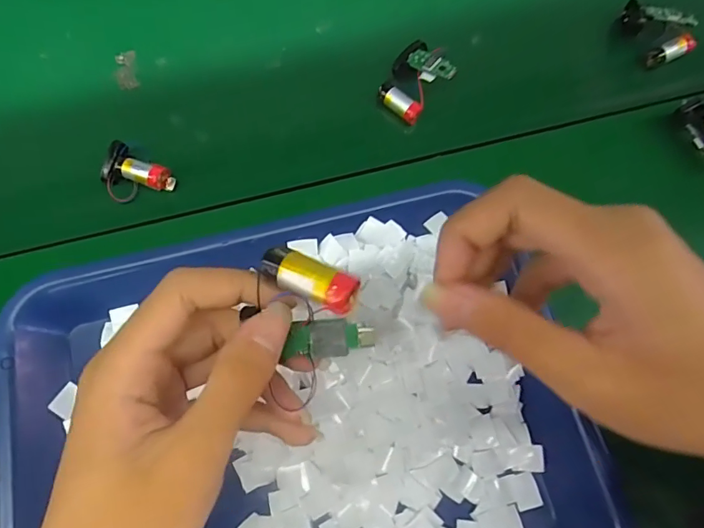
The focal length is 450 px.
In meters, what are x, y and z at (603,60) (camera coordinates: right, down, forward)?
(0.213, -0.173, 0.398)

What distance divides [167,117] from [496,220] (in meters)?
0.296

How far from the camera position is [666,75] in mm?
381

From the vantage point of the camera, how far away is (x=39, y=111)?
25.02 inches

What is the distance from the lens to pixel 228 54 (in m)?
0.377

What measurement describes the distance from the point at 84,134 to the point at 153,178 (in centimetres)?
45.7

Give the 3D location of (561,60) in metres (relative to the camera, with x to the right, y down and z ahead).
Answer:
(0.176, -0.172, 0.394)

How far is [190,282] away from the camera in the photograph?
16.7cm

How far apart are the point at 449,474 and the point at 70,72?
726 mm

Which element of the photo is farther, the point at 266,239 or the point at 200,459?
the point at 266,239

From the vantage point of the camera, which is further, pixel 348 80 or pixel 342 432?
pixel 348 80

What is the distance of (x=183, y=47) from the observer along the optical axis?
0.376m

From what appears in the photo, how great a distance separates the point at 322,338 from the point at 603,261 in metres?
0.105

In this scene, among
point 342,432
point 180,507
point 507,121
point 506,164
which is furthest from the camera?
point 506,164

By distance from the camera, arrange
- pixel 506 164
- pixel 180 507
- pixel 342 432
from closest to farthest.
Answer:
pixel 180 507
pixel 342 432
pixel 506 164

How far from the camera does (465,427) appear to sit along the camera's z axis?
289 millimetres

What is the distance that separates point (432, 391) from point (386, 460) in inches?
2.02

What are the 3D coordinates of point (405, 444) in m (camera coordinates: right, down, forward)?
(0.032, 0.112, 0.282)

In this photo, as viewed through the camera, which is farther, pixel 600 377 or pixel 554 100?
pixel 554 100

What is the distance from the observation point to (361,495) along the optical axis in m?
0.274

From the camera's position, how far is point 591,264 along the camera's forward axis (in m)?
0.143

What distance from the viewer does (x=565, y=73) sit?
0.391 meters

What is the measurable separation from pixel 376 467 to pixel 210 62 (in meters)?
0.336
